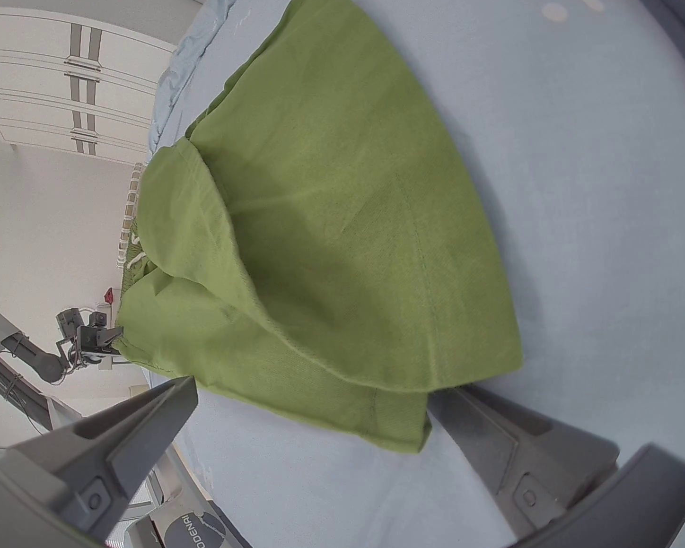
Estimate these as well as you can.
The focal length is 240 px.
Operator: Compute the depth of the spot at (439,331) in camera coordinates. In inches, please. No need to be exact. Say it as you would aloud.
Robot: Three inches
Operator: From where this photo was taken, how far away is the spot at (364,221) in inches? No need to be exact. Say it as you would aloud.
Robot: Four inches
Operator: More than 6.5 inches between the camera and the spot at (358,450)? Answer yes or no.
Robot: No
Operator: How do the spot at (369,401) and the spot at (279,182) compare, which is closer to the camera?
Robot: The spot at (369,401)
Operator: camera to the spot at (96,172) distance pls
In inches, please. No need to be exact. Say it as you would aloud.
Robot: Sixty-one inches
